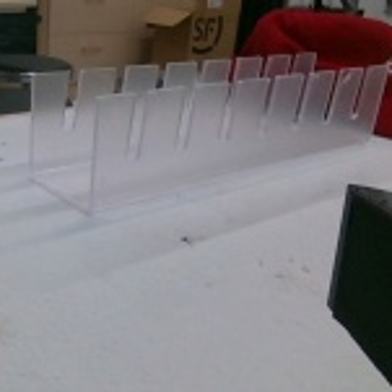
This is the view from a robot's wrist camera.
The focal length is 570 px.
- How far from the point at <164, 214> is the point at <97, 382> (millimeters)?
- ~152 mm.
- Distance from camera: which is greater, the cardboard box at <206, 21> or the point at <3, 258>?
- The cardboard box at <206, 21>.
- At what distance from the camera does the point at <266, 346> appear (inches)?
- ~9.2 in.
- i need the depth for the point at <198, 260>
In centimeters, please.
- ~28.9 cm.
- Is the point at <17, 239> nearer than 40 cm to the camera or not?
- Yep.
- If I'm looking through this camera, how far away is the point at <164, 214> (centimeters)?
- ~33.6 cm.
